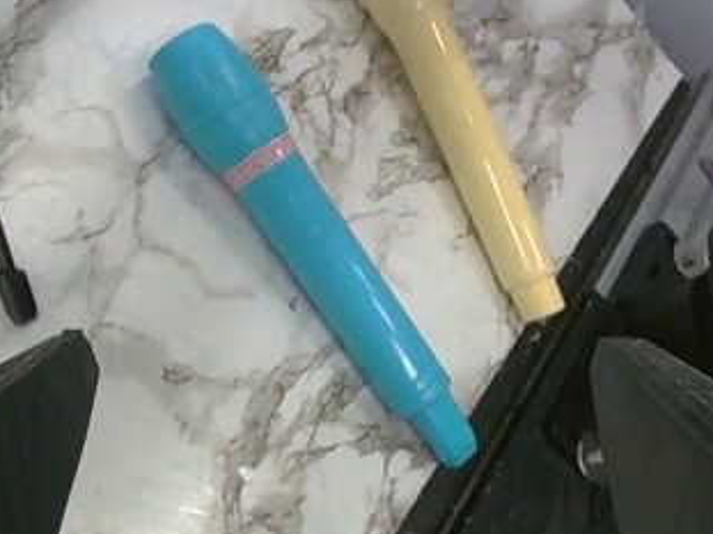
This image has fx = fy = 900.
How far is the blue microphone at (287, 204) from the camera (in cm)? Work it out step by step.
Real size ≈ 23.5 cm
Endpoints: (175, 36), (460, 463)
Size in pixels = √((460 − 175)² + (463 − 36)²) = 513 px
Distance from the camera = focal length × real size / size in pixels = 900 × 23.5 / 513 = 41.2 cm
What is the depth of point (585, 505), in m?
0.486
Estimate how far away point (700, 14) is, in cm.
72.0
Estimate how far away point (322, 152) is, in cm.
46.6
